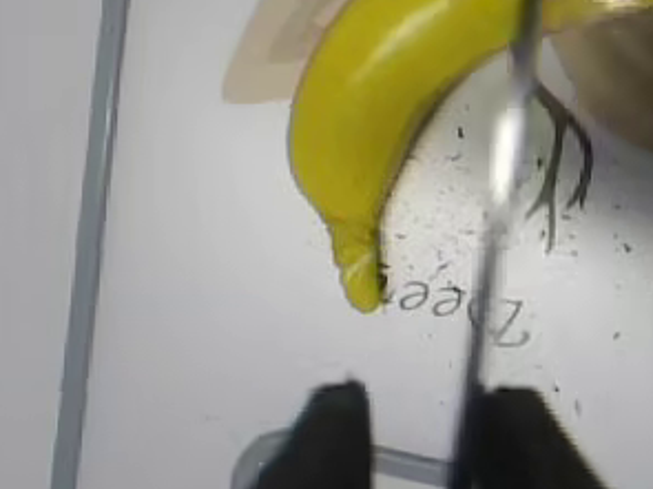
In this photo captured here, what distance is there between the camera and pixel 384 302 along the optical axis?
0.32 meters

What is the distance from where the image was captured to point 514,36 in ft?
0.86

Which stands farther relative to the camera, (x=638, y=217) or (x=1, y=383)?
(x=1, y=383)

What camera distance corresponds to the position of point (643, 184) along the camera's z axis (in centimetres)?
28.7

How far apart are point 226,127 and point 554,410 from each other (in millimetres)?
125

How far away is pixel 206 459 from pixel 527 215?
0.13 m

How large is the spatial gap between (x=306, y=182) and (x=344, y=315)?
0.170 feet

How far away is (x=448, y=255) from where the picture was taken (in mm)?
307

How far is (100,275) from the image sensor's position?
34.2 centimetres

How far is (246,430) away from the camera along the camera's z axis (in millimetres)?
338

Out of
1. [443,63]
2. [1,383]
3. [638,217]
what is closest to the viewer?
[443,63]

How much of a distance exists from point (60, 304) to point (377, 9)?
14.9 centimetres

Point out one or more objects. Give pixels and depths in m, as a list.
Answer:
- edge-on blade [516, 127]: 0.293 m

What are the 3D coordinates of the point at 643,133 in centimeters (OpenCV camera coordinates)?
(8.5, -3.0, 28.4)

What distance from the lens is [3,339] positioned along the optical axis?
36.1 centimetres

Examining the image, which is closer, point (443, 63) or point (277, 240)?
point (443, 63)

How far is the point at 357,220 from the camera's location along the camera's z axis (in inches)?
11.35

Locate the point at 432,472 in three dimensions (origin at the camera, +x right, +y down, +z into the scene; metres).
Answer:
(0.031, 0.067, 0.323)
